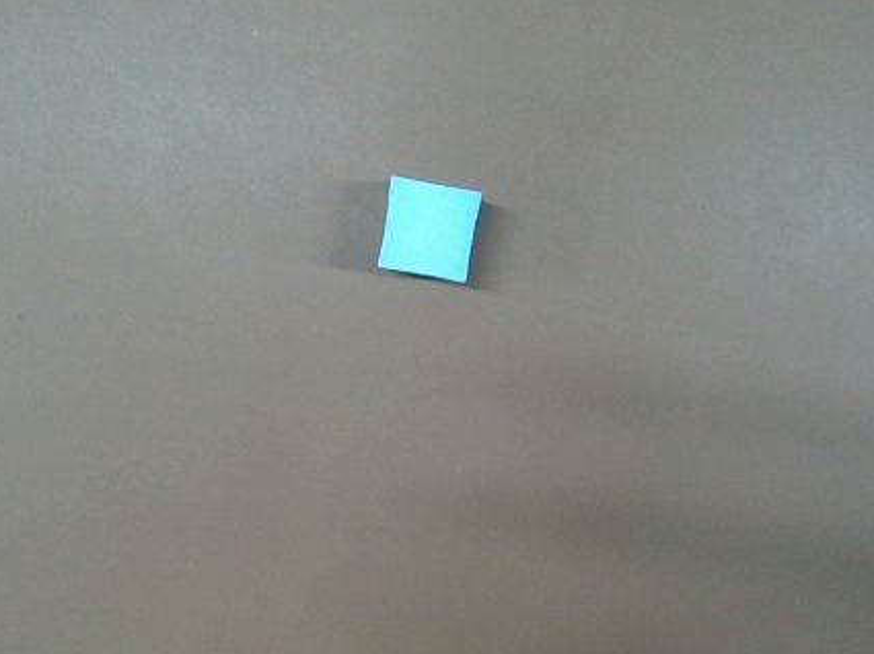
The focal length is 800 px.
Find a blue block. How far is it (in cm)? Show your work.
Position in the image: (430, 214)
Edges: (421, 273), (437, 184)
Size in the image = sqrt((437 - 421)^2 + (273 - 184)^2) = 90 px
Real size: about 5.8 cm
Distance = focal length * real size / size in the image = 800 * 5.8 / 90 = 51.6 cm
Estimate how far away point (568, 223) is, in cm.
58.5
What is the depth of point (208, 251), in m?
0.589
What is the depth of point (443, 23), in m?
0.552
